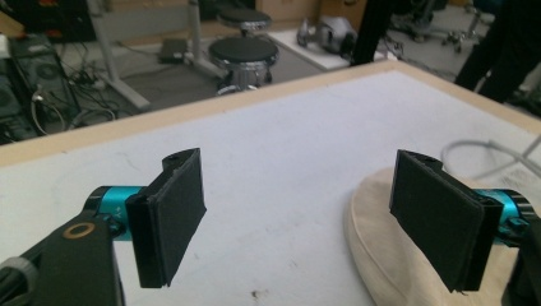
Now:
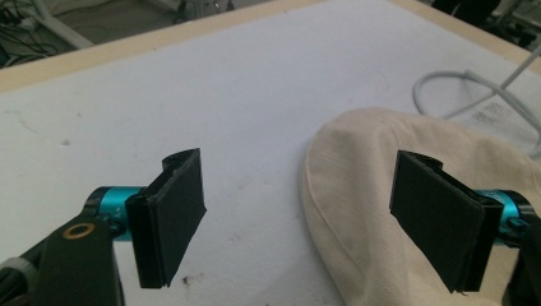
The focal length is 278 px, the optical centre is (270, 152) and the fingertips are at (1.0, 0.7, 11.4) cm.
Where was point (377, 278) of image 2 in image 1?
[417, 298]
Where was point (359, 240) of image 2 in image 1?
[400, 269]
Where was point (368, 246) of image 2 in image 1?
[407, 272]
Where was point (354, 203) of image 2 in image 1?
[394, 240]
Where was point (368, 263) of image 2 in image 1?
[408, 287]
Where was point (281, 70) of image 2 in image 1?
[325, 133]
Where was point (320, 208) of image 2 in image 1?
[365, 244]
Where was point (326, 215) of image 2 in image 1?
[370, 250]
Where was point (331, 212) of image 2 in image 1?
[374, 247]
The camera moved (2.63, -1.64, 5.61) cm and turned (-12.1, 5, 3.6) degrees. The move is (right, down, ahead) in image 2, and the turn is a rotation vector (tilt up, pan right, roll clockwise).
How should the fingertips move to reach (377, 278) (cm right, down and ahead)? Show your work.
In image 1: (417, 298)
Lens distortion: small
Corrected for the turn = (417, 298) rotated by (12.1, -5, -3.6) degrees = (384, 218)
Parallax in y = 218 - 278 = -60 px
Pixels from centre = 218 - 152 = 66 px
Depth = (focal length × move down - pixels from centre × move ahead) / parallax = (278 × (-1.64) - 66 × 5.61) / (-60) = (-455.92 - 370.26) / (-60) = -826.18 / (-60) = 13.8 cm
Right of the camera = (x - centre x) × depth / focal length = (377 - 270) × 13.8 / 278 = 5.3 cm
Down from the camera = (y - centre y) × depth / focal length = (278 - 152) × 13.8 / 278 = 6.3 cm
From the fingertips = (right, down, depth) - fingertips = (5.3, 6.3, 13.8) - (1.0, 0.7, 11.4) = (4.3, 5.6, 2.4) cm
Between the fingers? no
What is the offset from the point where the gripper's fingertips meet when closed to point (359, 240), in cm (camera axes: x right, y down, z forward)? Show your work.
In image 1: (400, 269)
Lens distortion: small
Corrected for the turn = (400, 269) rotated by (12.1, -5, -3.6) degrees = (370, 195)
Parallax in y = 195 - 240 = -45 px
Pixels from centre = 195 - 152 = 43 px
Depth = (focal length × move down - pixels from centre × move ahead) / parallax = (278 × (-1.64) - 43 × 5.61) / (-45) = (-455.92 - 241.23) / (-45) = -697.15 / (-45) = 15.5 cm
Right of the camera = (x - centre x) × depth / focal length = (359 - 270) × 15.5 / 278 = 5.0 cm
Down from the camera = (y - centre y) × depth / focal length = (240 - 152) × 15.5 / 278 = 4.9 cm
From the fingertips = (right, down, depth) - fingertips = (5.0, 4.9, 15.5) - (1.0, 0.7, 11.4) = (4.0, 4.2, 4.1) cm
Between the fingers? no
